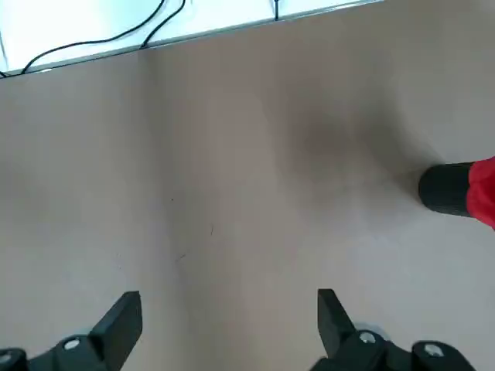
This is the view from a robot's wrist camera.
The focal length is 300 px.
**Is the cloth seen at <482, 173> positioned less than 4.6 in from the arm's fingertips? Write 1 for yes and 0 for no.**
0

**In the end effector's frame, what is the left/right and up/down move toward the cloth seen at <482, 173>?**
right: 9.4 in / up: 2.0 in

